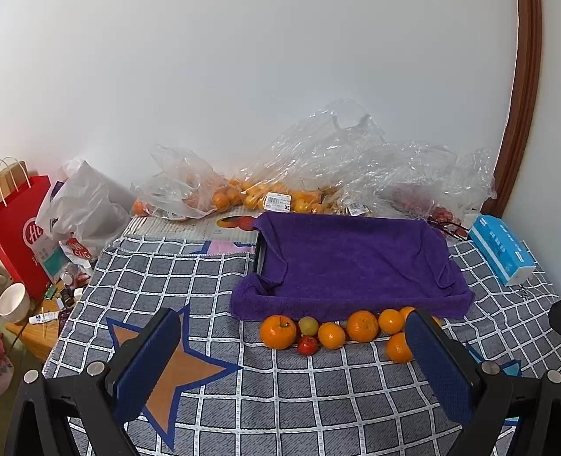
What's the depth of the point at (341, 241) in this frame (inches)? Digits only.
18.9
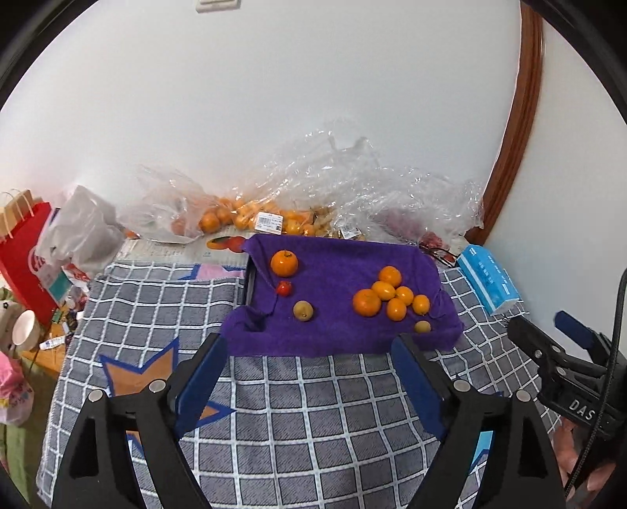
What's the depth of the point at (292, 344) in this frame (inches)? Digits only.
11.0
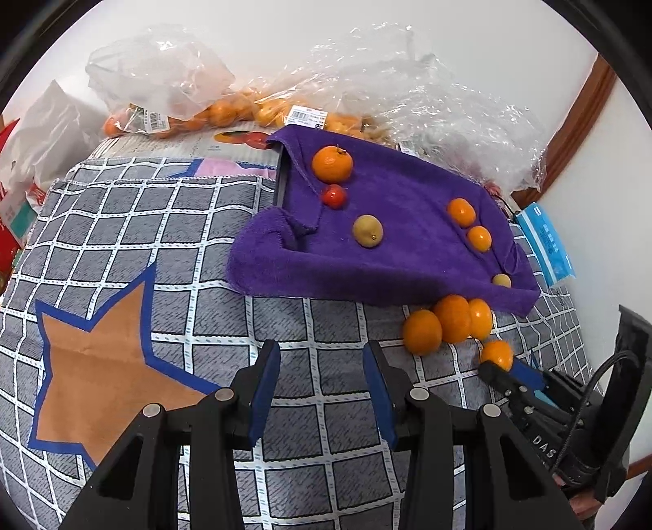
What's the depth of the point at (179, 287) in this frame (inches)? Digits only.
6.1
